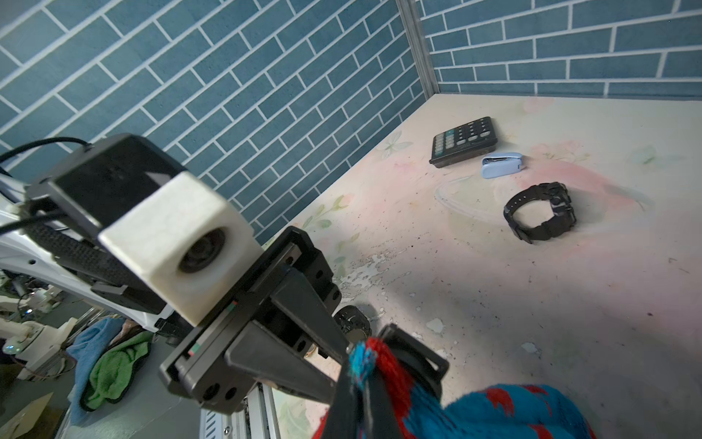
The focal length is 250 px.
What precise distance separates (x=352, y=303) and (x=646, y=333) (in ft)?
1.085

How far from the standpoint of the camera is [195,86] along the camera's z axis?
0.537 meters

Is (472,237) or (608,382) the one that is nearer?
(608,382)

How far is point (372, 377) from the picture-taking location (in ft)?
0.264

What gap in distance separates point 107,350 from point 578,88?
3.800ft

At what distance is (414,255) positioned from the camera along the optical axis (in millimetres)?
411

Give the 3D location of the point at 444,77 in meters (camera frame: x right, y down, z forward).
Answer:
(0.263, -0.408, 0.719)

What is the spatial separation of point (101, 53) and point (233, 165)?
280 millimetres

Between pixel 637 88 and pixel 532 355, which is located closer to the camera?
pixel 532 355

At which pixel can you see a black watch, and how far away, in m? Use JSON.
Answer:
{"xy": [562, 208], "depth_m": 0.295}

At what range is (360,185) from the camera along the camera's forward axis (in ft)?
2.082

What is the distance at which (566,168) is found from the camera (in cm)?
37.9

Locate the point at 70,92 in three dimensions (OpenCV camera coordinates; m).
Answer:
(-0.525, -0.233, 0.455)

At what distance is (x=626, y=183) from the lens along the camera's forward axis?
32.2cm

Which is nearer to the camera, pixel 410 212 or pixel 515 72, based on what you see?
pixel 410 212

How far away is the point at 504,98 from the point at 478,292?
0.461m

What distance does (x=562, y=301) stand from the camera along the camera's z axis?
27.4cm

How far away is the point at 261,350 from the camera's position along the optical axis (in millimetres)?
117
